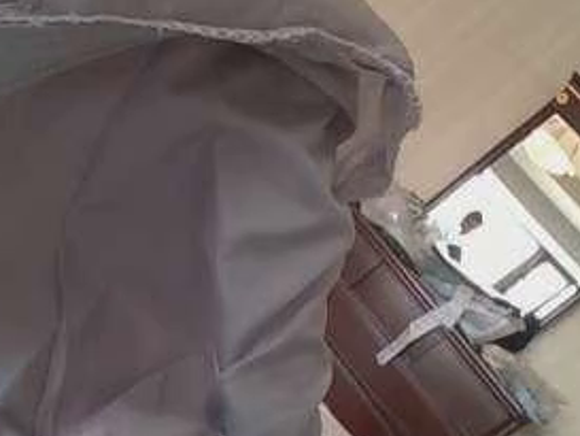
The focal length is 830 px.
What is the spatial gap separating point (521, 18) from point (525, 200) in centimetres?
81.6

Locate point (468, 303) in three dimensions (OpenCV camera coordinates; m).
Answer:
(0.644, 0.313, 3.068)

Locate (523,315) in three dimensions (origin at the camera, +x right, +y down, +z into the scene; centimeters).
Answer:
(93.1, 39.6, 338.9)

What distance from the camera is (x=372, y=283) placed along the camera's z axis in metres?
3.170

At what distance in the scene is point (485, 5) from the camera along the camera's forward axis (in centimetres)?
377.1

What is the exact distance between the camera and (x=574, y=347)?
3392 mm

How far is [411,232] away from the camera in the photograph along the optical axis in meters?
3.250

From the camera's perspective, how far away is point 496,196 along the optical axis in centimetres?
355.2

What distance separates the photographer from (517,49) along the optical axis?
12.125 feet

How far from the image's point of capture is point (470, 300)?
307.8cm

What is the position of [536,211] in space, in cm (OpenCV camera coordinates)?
(100.3, -2.1, 349.7)

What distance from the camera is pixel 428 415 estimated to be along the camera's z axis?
3018 millimetres

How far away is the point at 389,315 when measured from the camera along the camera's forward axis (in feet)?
10.256
